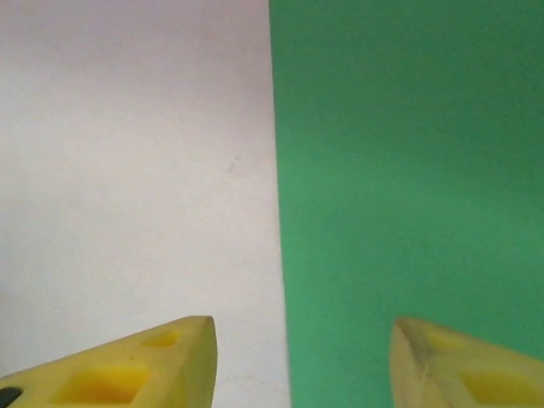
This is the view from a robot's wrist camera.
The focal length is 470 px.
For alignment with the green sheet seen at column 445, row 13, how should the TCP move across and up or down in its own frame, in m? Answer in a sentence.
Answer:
It's 0.039 meters right and 0.053 meters up in the gripper's frame.
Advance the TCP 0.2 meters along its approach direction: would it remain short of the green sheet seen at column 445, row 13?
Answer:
no
